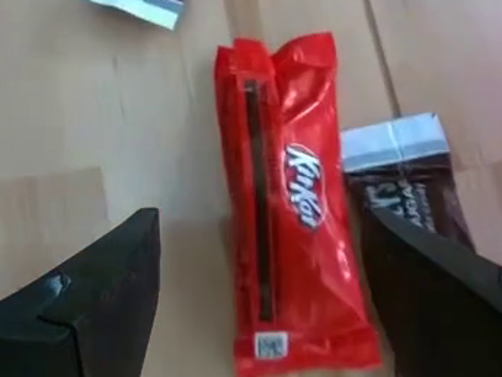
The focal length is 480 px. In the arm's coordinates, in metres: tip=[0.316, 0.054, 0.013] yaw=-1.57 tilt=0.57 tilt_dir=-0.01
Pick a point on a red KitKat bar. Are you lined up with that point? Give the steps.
Red KitKat bar: at (293, 198)
Spot straight below the gripper: (269, 233)
Offset right in the picture ≈ 0.007 m
Offset up in the picture ≈ 0.008 m
Picture right, in the arm's axes = (cos(yaw), sin(yaw)) = (cos(-1.57), sin(-1.57)) = (0.001, -1.000)
Picture up, in the arm's axes = (-sin(yaw), cos(yaw)) = (1.000, 0.001)
Move = offset right × picture right + offset up × picture up = 0.007 × (0.001, -1.000) + 0.008 × (1.000, 0.001) = (0.008, -0.007) m
Target = tip + move = (0.316, 0.054) + (0.008, -0.007) = (0.324, 0.047) m
Length of the move = √(0.008² + (-0.007)²) = 0.011 m
Lined up (within 0.02 m)? 0.011 < 0.02, so yes
